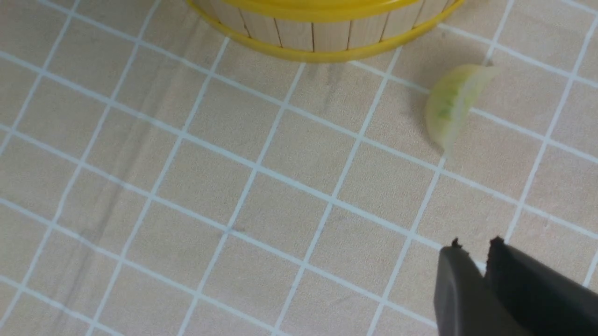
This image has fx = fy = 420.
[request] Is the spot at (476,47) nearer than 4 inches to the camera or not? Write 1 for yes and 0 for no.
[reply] 0
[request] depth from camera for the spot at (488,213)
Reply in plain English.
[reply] The spot at (488,213) sits about 9.5 inches away.
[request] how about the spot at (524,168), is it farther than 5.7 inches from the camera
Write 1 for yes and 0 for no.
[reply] 1
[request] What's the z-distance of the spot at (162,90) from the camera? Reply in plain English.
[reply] Roughly 10.2 inches.
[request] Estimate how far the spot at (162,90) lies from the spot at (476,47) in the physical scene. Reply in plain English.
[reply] Roughly 7.5 inches.
